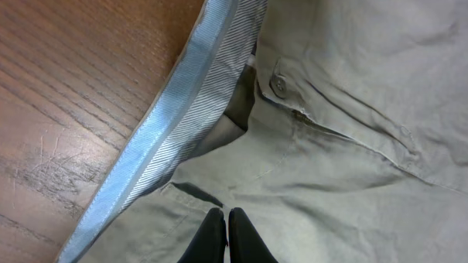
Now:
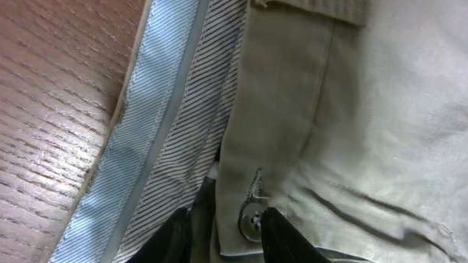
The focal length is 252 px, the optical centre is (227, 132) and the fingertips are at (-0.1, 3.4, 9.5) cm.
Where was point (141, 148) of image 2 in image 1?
[209, 41]
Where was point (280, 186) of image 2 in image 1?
[290, 73]
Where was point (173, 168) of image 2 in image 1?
[227, 55]
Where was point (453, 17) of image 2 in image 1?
out of view
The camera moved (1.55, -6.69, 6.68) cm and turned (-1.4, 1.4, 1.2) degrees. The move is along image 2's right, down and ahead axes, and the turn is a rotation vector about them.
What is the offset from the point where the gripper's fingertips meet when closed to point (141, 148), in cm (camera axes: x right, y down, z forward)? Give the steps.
In image 1: (209, 41)
Lens distortion: small
With the camera's turn undone = (209, 41) rotated by (1.4, -1.4, -1.2) degrees = (201, 34)
Disparity in y = 34 - 148 = -114 px
Pixels from centre = 34 - 132 = -98 px
Depth = (focal length · move down - pixels from centre · move ahead) / disparity = (252 · (-6.69) - (-98) · 6.68) / (-114) = (-1685.88 - (-654.64)) / (-114) = -1031.24 / (-114) = 9.0 cm
Right of the camera = (x - centre x) · depth / focal length = (141 - 227) · 9.0 / 252 = -3.1 cm
Down from the camera = (y - centre y) · depth / focal length = (148 - 132) · 9.0 / 252 = 0.6 cm
From the fingertips = (right, down, depth) - fingertips = (-3.1, 0.6, 9.0) - (-0.1, 3.4, 9.5) = (-3.0, -2.8, -0.5) cm
Between the fingers? no
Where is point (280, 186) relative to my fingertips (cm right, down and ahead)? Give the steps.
In image 1: (290, 73)
Lens distortion: small
With the camera's turn undone = (290, 73) rotated by (1.4, -1.4, -1.2) degrees = (283, 66)
Disparity in y = 66 - 186 = -120 px
Pixels from centre = 66 - 132 = -66 px
Depth = (focal length · move down - pixels from centre · move ahead) / disparity = (252 · (-6.69) - (-66) · 6.68) / (-120) = (-1685.88 - (-440.88)) / (-120) = -1245 / (-120) = 10.4 cm
Right of the camera = (x - centre x) · depth / focal length = (280 - 227) · 10.4 / 252 = 2.2 cm
Down from the camera = (y - centre y) · depth / focal length = (186 - 132) · 10.4 / 252 = 2.2 cm
From the fingertips = (right, down, depth) - fingertips = (2.2, 2.2, 10.4) - (-0.1, 3.4, 9.5) = (2.3, -1.2, 0.9) cm
Between the fingers? maybe
